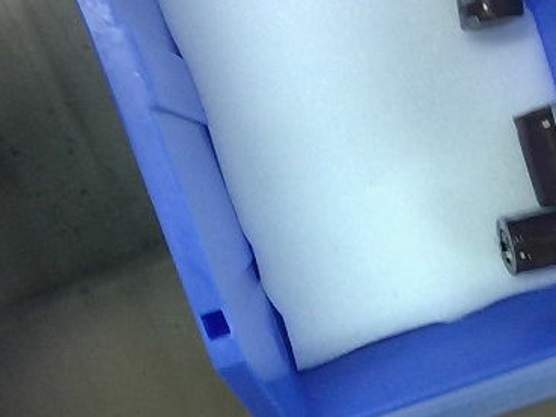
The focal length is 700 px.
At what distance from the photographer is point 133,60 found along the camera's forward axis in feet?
0.835

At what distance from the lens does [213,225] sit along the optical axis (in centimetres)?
29.2

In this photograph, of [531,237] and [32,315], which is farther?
[32,315]

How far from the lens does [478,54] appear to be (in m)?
0.349

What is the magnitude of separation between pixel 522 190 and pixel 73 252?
0.246 meters

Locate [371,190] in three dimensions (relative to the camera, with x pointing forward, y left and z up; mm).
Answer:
(360, -48, 9)

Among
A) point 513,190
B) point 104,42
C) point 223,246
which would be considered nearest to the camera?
point 104,42

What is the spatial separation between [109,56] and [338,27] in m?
0.136

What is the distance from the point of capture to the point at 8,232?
1.301ft

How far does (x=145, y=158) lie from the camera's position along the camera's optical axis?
25.6 centimetres

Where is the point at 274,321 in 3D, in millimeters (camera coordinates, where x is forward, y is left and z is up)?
(354, 2, -58)

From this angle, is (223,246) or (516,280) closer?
(223,246)

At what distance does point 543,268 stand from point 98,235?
23.9cm

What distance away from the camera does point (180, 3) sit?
0.350m

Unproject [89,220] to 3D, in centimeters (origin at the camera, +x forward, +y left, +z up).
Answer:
(39.4, 10.4, -0.7)

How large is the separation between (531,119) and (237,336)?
0.180 m

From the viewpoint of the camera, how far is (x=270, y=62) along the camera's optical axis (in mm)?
353

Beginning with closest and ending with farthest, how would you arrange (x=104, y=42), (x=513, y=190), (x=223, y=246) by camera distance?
(x=104, y=42)
(x=223, y=246)
(x=513, y=190)

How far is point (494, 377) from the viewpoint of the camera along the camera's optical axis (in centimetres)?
32.3

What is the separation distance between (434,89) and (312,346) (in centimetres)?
14.8

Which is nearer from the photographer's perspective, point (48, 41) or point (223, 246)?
point (223, 246)

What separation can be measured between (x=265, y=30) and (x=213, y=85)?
3.7cm

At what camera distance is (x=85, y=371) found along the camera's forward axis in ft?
1.315
